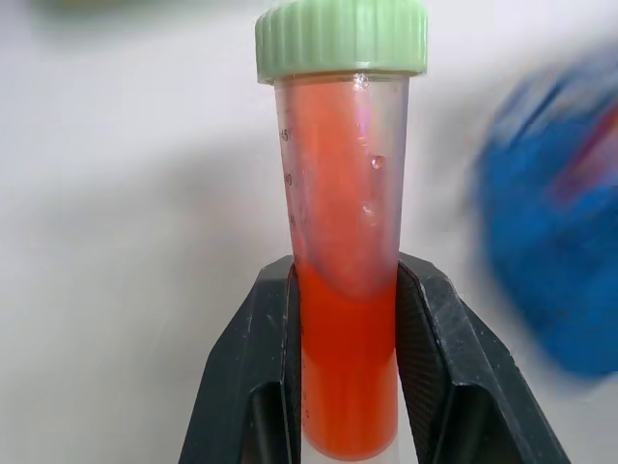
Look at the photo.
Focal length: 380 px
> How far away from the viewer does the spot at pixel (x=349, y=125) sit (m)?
0.070 metres or so.
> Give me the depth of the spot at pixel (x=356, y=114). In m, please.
That's 0.069 metres.
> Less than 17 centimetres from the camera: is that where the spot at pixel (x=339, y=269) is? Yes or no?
Yes
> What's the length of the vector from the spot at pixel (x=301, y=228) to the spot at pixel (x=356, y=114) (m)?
Close to 0.025 metres.
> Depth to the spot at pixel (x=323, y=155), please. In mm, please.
Close to 72 millimetres.
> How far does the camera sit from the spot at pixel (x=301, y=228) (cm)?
Roughly 7.9 centimetres from the viewpoint.
